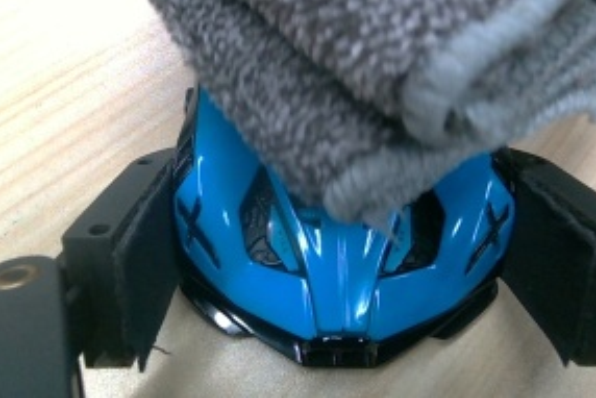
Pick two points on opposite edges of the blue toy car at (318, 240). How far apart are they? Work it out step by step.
True size ~ 5.9 cm
Opposite edges: (173, 207), (493, 281)
Size in the image = sqrt((493 - 173)**2 + (281 - 207)**2) = 328 px
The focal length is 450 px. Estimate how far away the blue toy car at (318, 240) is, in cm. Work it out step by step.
Distance from the camera = focal length * true size / size in the image = 450 * 5.9 / 328 = 8.1 cm
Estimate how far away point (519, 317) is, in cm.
9.9
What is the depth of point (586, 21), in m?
0.075
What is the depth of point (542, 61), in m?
0.073
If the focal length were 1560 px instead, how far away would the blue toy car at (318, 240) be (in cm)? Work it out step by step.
Distance from the camera = focal length * true size / size in the image = 1560 * 5.9 / 328 = 28.1 cm
